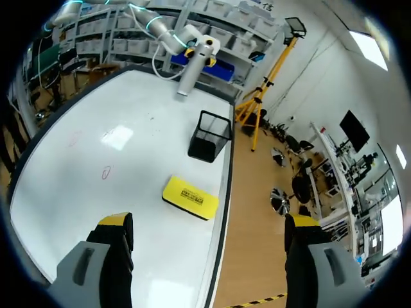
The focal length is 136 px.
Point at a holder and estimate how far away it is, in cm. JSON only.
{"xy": [210, 136], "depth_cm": 28.6}
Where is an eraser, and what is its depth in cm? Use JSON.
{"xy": [190, 198], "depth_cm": 25.0}
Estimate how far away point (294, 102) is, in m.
2.06
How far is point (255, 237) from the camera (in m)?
1.06
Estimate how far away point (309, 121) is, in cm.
225.1
